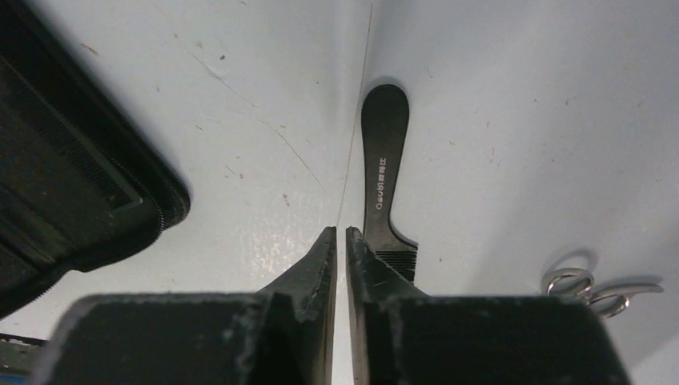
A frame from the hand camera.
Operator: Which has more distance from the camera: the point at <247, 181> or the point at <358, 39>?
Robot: point at <247, 181>
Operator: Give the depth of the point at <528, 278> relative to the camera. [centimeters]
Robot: 20.7
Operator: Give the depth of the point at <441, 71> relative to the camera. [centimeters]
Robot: 14.4
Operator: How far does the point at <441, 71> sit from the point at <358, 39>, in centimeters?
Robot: 3.7
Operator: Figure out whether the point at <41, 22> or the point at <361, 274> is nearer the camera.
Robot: point at <361, 274>
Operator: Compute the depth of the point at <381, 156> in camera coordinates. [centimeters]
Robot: 16.8
